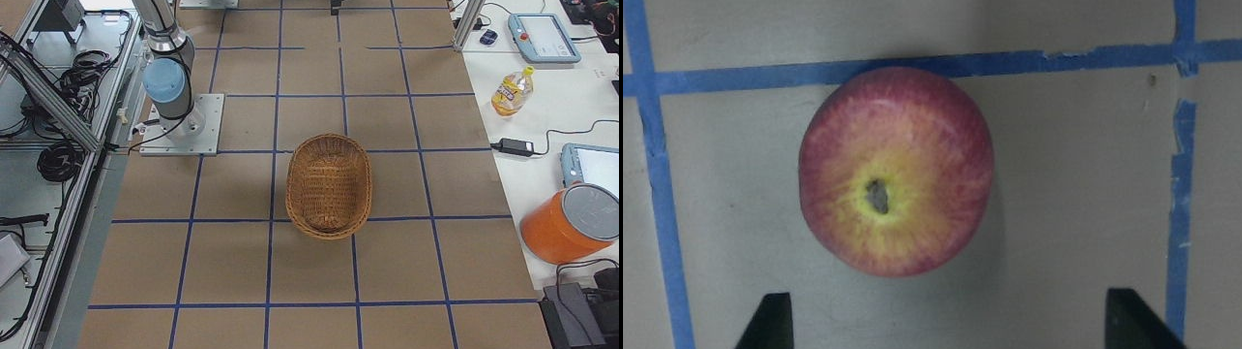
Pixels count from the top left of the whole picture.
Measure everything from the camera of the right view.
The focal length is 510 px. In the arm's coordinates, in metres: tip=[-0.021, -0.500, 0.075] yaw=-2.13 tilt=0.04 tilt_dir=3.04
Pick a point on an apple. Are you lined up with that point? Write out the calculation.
Apple: at (894, 172)
Spot straight below the gripper: (939, 271)
Gap right in the image ~ -0.015 m
Gap up in the image ~ 0.037 m
Image right, in the arm's axes = (cos(yaw), sin(yaw)) = (cos(-2.13), sin(-2.13)) = (-0.531, -0.848)
Image up, in the arm's axes = (-sin(yaw), cos(yaw)) = (0.848, -0.531)
Move = gap right * image right + gap up * image up = -0.015 * (-0.531, -0.848) + 0.037 * (0.848, -0.531) = (0.039, -0.007) m
Target = tip + move = (-0.021, -0.500) + (0.039, -0.007) = (0.018, -0.507) m
Distance to move = sqrt(0.039**2 + (-0.007)**2) = 0.040 m
Lined up (within 0.02 m)? 0.040 >= 0.02, so no
